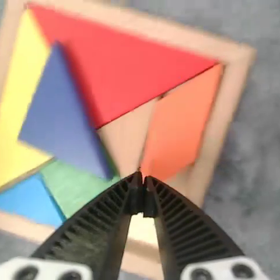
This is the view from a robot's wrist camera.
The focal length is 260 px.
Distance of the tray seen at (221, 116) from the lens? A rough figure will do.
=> Around 13 centimeters
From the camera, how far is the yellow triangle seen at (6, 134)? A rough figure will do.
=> Around 14 centimeters
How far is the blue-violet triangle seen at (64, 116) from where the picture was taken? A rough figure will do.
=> Around 13 centimeters
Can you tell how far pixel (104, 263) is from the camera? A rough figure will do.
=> Around 8 centimeters
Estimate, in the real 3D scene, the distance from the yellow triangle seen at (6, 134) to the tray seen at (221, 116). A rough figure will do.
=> Around 11 centimeters
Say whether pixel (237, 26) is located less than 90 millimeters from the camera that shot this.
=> No
